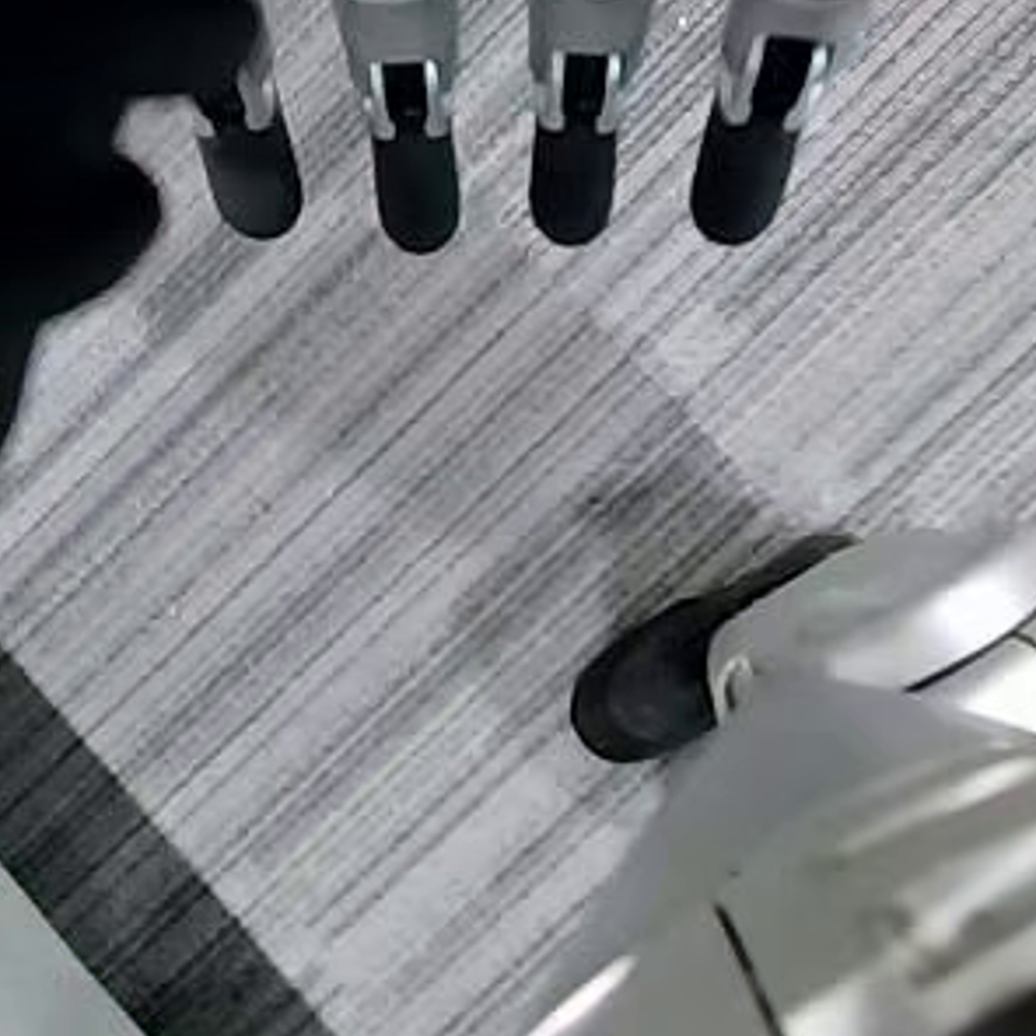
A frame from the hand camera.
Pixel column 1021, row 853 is 16.5 inches above the floor.
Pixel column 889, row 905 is 16.6 inches above the floor.
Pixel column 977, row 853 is 16.5 inches above the floor.
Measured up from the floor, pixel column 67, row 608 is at 0.0 inches.
